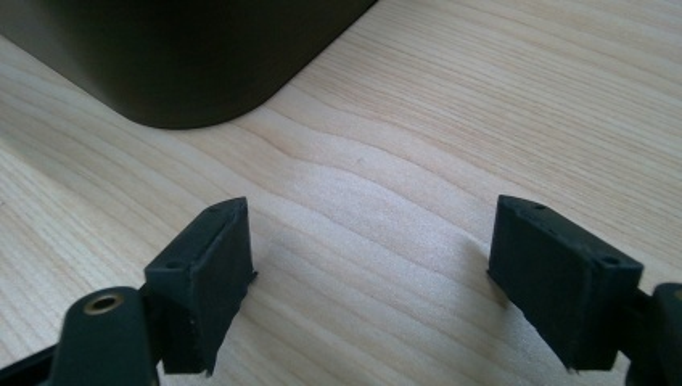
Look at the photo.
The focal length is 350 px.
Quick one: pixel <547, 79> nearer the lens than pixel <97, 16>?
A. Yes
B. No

B.

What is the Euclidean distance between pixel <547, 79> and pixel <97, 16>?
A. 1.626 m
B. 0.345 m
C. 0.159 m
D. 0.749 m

C.

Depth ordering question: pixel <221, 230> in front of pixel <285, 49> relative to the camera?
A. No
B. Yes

B.

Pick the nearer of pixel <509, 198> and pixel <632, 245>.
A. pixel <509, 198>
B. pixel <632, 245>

A.

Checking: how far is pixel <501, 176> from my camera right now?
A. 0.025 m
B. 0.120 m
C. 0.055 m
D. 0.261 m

B.

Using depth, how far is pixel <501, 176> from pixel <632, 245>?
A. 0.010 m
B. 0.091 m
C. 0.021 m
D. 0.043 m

D.

